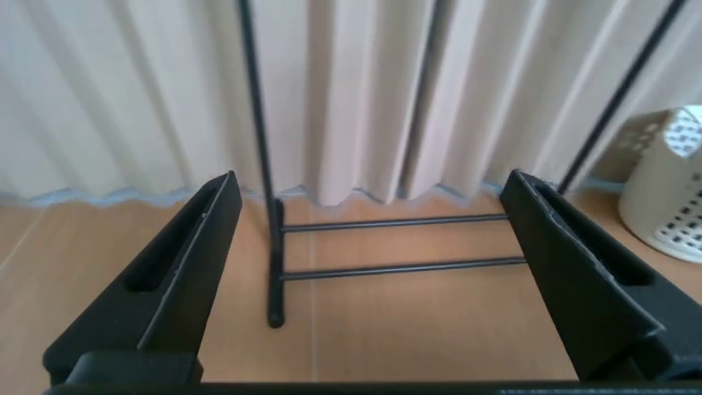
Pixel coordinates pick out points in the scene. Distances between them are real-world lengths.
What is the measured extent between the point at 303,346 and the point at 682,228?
3.532 ft

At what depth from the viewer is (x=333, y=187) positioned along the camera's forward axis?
109.3 centimetres

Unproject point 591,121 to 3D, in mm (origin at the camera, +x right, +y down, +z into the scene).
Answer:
(736, -231, 1065)

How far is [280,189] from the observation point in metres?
1.145

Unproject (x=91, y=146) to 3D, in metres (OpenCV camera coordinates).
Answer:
(-0.715, -0.146, 1.006)

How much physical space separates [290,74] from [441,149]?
49.8 cm

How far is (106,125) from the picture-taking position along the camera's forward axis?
954 millimetres

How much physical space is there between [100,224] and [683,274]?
1.744 m

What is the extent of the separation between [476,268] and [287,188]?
62.0 cm

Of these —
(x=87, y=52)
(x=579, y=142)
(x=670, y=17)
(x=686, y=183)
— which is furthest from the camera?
(x=579, y=142)

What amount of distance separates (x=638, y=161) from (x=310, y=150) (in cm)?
108.1

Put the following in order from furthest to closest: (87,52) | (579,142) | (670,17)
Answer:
(579,142), (87,52), (670,17)

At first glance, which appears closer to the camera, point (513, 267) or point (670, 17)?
point (670, 17)

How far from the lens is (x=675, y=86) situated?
1007mm

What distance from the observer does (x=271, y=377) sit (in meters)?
0.778

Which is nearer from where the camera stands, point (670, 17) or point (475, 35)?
point (670, 17)

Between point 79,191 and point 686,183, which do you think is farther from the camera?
point 79,191

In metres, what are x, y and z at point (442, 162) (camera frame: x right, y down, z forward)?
(0.308, -0.113, 1.145)

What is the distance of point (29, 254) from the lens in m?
1.028

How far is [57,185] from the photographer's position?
112.0 centimetres

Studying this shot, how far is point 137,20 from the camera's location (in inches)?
29.18

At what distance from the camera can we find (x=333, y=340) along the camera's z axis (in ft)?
2.792

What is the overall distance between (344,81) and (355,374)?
0.684 m
